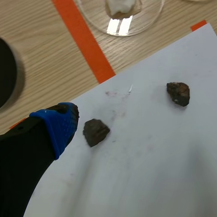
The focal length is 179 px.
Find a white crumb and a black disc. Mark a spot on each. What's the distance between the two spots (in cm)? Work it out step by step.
White crumb: at (121, 6), depth ~ 18.0 cm
Black disc: at (0, 77), depth ~ 17.8 cm
Offset across the image ~ 14.1 cm
Depth offset = 18.0 - 17.8 = 0.2 cm
Straight-line distance = sqrt(offset across the image**2 + depth offset**2) = sqrt(14.1**2 + 0.2**2) = 14.1 cm
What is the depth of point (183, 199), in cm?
18.8
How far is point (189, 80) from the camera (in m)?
0.192
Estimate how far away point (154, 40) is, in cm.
19.2
